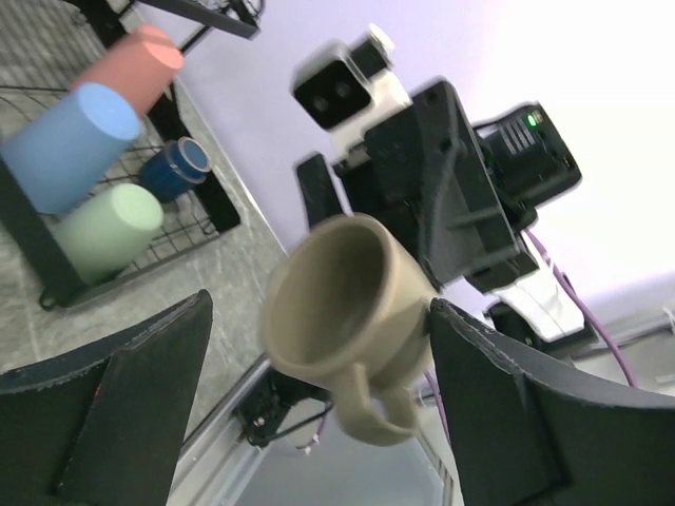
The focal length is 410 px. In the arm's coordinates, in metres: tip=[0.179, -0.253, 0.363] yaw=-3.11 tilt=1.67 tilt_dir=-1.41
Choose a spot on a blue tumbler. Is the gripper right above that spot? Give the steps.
Blue tumbler: pixel (69, 146)
Spot straight below the gripper: (319, 304)
Gap right in the picture ≈ -0.099 m
Gap up in the picture ≈ 0.237 m
Picture right, in the arm's axes = (cos(yaw), sin(yaw)) = (cos(-3.11), sin(-3.11)) = (-1.000, -0.032)
Picture up, in the arm's axes = (-sin(yaw), cos(yaw)) = (0.032, -1.000)
Move = gap right * picture right + gap up * picture up = -0.099 * (-1.000, -0.032) + 0.237 * (0.032, -1.000) = (0.107, -0.234) m
Target = tip + move = (0.179, -0.253) + (0.107, -0.234) = (0.286, -0.487) m
Length of the move = sqrt(0.107^2 + (-0.234)^2) = 0.257 m
Lined up (within 0.02 m)? 0.257 >= 0.02, so no
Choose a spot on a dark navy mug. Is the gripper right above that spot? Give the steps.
Dark navy mug: pixel (177, 168)
Spot straight below the gripper: (319, 304)
Gap right in the picture ≈ -0.003 m
Gap up in the picture ≈ 0.363 m
Picture right, in the arm's axes = (cos(yaw), sin(yaw)) = (cos(-3.11), sin(-3.11)) = (-1.000, -0.032)
Picture up, in the arm's axes = (-sin(yaw), cos(yaw)) = (0.032, -1.000)
Move = gap right * picture right + gap up * picture up = -0.003 * (-1.000, -0.032) + 0.363 * (0.032, -1.000) = (0.015, -0.363) m
Target = tip + move = (0.179, -0.253) + (0.015, -0.363) = (0.194, -0.616) m
Length of the move = sqrt(0.015^2 + (-0.363)^2) = 0.363 m
Lined up (within 0.02 m)? 0.363 >= 0.02, so no
